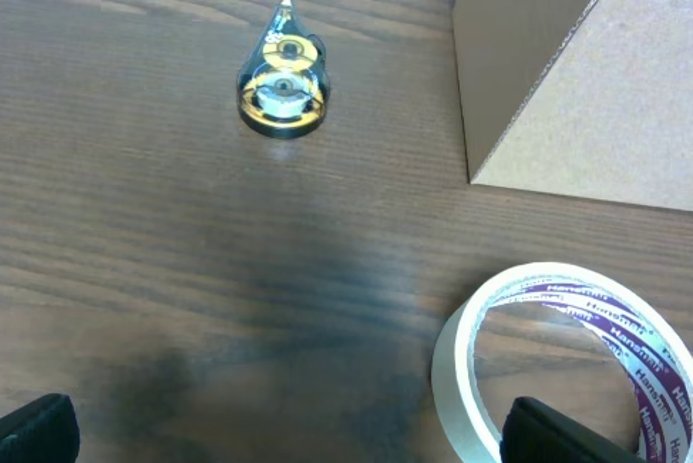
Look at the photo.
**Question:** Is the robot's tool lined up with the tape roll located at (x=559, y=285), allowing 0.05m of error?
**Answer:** no

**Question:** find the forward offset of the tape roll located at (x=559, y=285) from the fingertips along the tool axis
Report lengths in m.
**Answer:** 0.088

